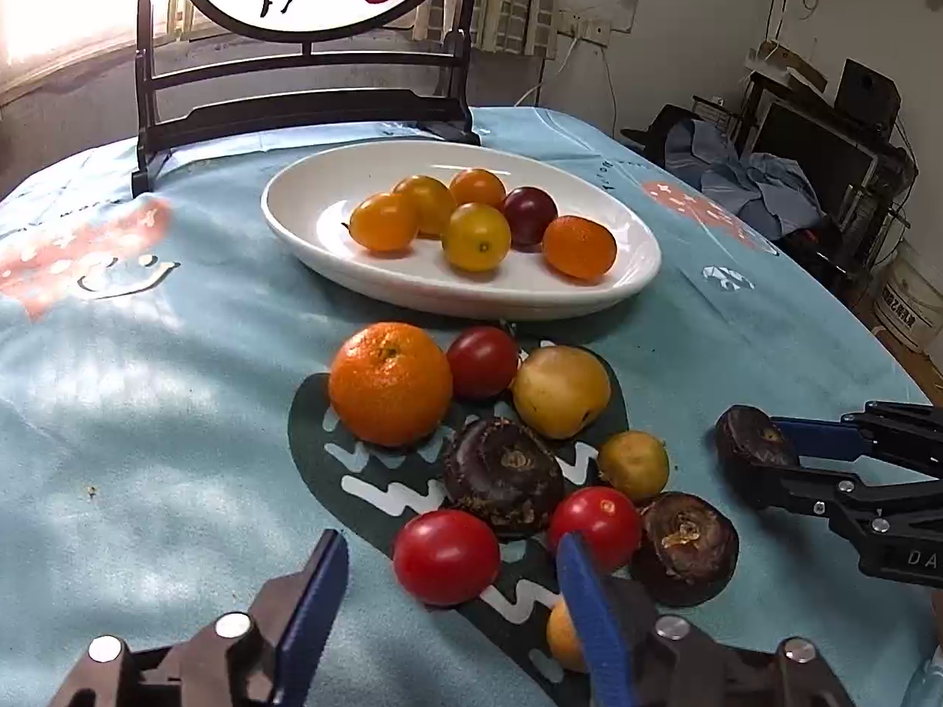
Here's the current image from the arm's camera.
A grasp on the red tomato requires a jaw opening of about 3.2 centimetres.
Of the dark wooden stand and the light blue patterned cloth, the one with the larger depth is the dark wooden stand.
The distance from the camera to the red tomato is 12.4 centimetres.
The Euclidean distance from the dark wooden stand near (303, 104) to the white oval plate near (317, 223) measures 24.9 centimetres.
